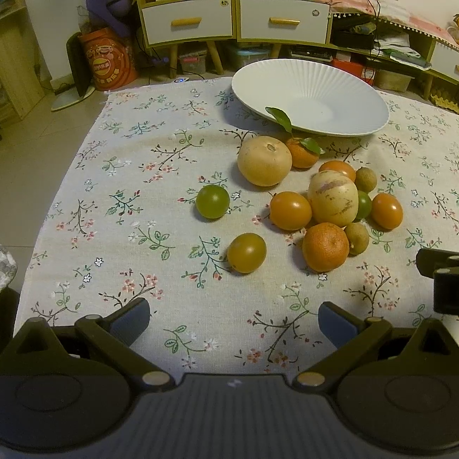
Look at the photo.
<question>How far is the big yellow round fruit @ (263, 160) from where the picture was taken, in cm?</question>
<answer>Roughly 22.8 centimetres from the viewpoint.</answer>
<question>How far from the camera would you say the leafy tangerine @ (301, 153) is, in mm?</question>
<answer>Somewhere near 250 millimetres.</answer>
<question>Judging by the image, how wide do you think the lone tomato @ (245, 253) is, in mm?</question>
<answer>Just about 33 millimetres.</answer>
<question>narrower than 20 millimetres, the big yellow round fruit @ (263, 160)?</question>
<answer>no</answer>
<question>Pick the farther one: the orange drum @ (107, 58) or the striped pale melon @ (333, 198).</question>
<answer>That's the orange drum.</answer>
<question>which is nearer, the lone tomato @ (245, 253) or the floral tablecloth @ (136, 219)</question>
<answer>The lone tomato sits closer.</answer>
